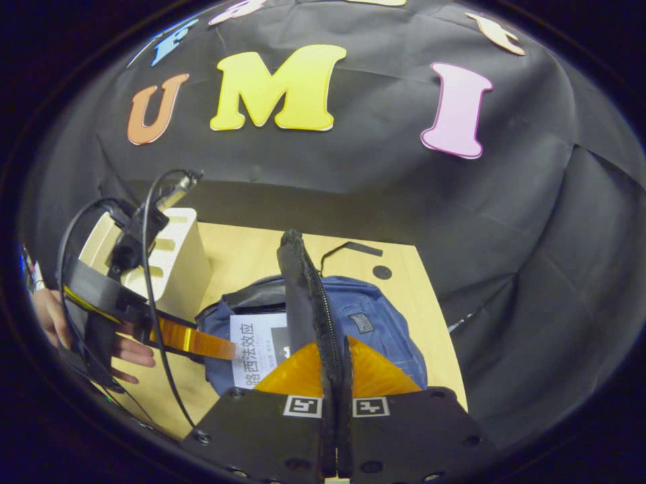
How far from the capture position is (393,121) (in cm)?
46.4

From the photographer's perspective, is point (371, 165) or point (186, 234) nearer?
point (186, 234)

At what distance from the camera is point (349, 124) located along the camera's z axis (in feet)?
1.612

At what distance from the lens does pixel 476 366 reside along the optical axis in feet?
2.227

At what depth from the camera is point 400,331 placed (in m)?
0.387

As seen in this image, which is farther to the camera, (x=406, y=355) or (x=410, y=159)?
(x=410, y=159)

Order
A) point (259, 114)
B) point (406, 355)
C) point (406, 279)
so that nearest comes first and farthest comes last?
1. point (406, 355)
2. point (259, 114)
3. point (406, 279)

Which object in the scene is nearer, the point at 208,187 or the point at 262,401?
the point at 262,401

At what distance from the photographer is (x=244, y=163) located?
1.948 feet

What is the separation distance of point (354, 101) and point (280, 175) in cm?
31.2

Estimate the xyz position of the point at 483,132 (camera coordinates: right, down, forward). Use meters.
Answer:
(0.423, -0.357, 0.415)

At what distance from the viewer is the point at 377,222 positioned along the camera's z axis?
2.219 ft

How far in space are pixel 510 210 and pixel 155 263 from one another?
98.8 centimetres

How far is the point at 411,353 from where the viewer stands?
348 millimetres

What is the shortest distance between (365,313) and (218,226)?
2.051 feet

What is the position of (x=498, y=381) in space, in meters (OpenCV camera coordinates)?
(0.727, 0.632, 0.504)

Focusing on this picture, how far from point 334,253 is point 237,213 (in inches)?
14.40

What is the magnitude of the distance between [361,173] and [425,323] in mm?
475

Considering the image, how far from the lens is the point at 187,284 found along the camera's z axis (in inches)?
16.38

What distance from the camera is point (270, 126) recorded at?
0.520m

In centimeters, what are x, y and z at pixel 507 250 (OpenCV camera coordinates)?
(68.0, 1.3, 61.2)

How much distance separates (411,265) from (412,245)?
0.089 metres

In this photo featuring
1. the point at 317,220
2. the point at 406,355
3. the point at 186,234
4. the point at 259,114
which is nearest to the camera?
the point at 406,355
